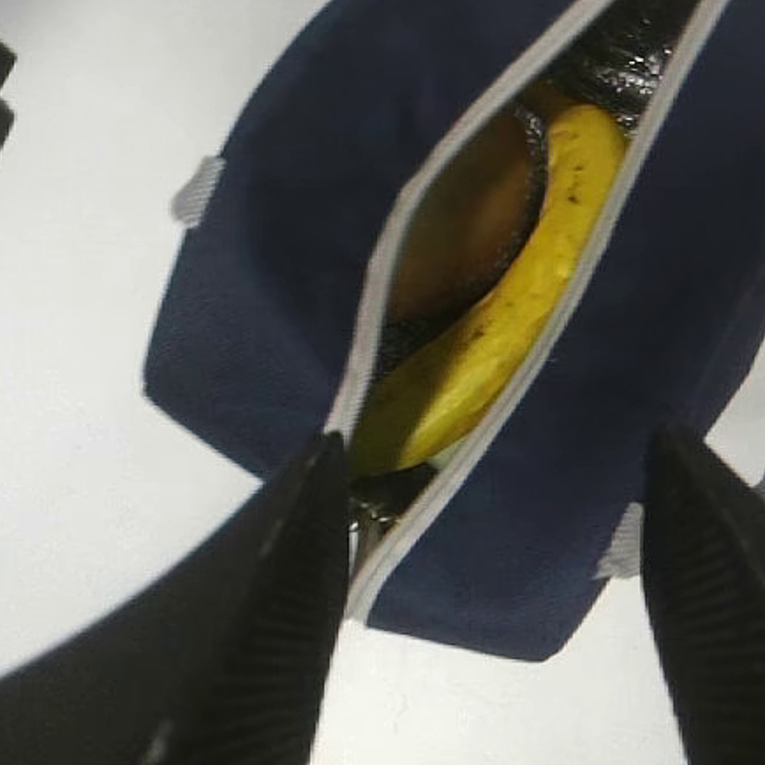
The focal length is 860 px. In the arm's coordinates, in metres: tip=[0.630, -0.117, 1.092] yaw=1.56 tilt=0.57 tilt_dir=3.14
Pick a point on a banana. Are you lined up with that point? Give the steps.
Banana: pixel (445, 386)
Where the gripper would land: (488, 466)
Offset right in the picture ≈ -0.010 m
Offset up in the picture ≈ 0.020 m
Picture right, in the arm's axes = (cos(yaw), sin(yaw)) = (cos(1.56), sin(1.56)) = (0.011, 1.000)
Picture up, in the arm's axes = (-sin(yaw), cos(yaw)) = (-1.000, 0.011)
Move = offset right * picture right + offset up * picture up = -0.010 * (0.011, 1.000) + 0.020 * (-1.000, 0.011) = (-0.020, -0.010) m
Goal = tip + move = (0.630, -0.117) + (-0.020, -0.010) = (0.610, -0.127) m
Distance to move = sqrt((-0.020)^2 + (-0.010)^2) = 0.022 m
Lined up (within 0.02 m)? 0.022 >= 0.02, so no
